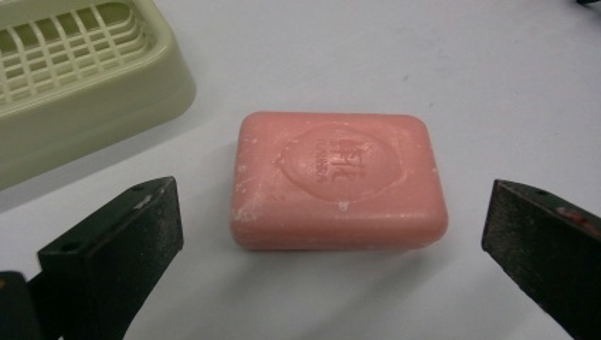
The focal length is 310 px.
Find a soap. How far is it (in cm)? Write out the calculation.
Pixel: (339, 182)
Opposite edges: (234, 181), (440, 181)
Apparent size = 440 - 234 = 206 px
Actual size ≈ 7.2 cm
Depth = focal length * actual size / apparent size = 310 * 7.2 / 206 = 10.8 cm
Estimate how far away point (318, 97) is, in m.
0.16
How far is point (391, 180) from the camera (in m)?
0.11
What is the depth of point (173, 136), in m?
0.15
